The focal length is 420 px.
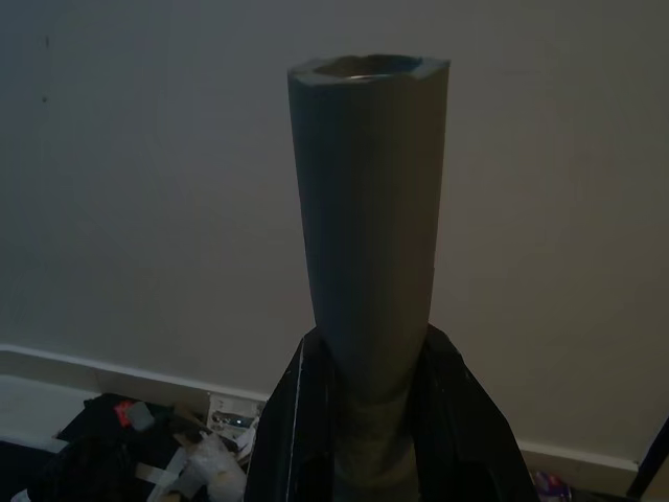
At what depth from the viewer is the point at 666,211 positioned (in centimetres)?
54.6

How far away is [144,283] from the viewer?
782 mm

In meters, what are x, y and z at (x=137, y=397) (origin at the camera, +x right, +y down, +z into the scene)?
(-0.417, 0.325, 0.901)

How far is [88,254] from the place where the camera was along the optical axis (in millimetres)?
782

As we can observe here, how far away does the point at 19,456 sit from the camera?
0.794 metres

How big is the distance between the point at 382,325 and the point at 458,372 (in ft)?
0.056

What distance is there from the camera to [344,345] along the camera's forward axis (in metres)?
0.077

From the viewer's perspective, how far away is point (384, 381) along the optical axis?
8.1cm

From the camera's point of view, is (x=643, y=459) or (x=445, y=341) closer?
(x=445, y=341)

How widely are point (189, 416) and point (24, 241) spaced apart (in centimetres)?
46.4

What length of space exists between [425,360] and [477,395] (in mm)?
11

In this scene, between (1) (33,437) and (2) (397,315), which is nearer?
(2) (397,315)

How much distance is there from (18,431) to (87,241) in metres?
0.415

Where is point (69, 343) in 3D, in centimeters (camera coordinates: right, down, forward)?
(-55.3, 20.6, 88.7)

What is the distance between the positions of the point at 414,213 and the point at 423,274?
0.039ft

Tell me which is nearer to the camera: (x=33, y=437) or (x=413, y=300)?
(x=413, y=300)

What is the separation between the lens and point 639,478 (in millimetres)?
744

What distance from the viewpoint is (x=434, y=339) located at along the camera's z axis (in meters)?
0.086

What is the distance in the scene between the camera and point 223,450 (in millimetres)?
742

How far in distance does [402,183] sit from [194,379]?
0.894 metres

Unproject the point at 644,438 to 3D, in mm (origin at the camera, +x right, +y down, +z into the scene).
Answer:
(531, 330, 720)
